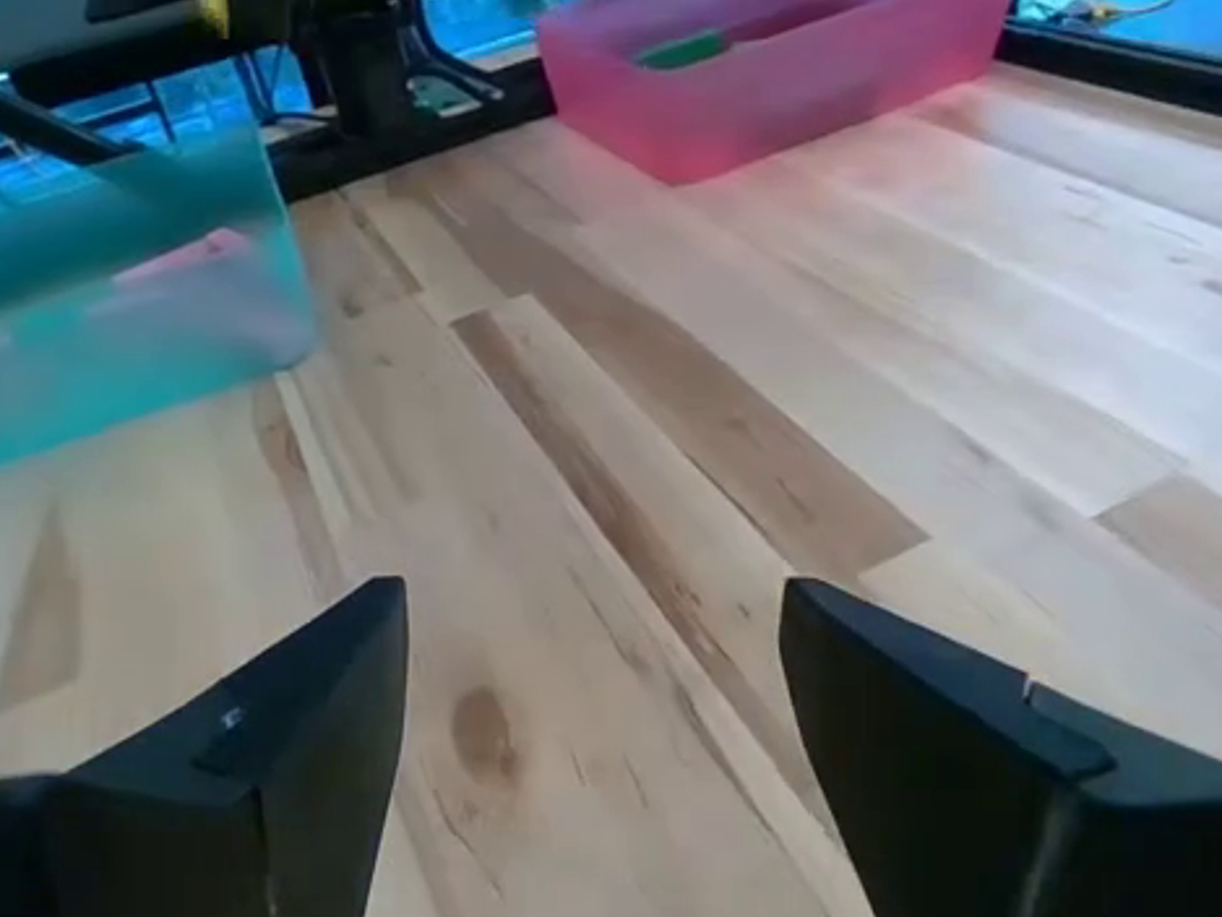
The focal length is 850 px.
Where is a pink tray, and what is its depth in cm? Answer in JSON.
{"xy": [780, 53], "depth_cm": 45.6}
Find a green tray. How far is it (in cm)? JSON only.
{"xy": [27, 339], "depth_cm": 36.5}
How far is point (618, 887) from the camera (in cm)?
20.6
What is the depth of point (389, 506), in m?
0.324
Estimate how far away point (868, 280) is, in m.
0.383
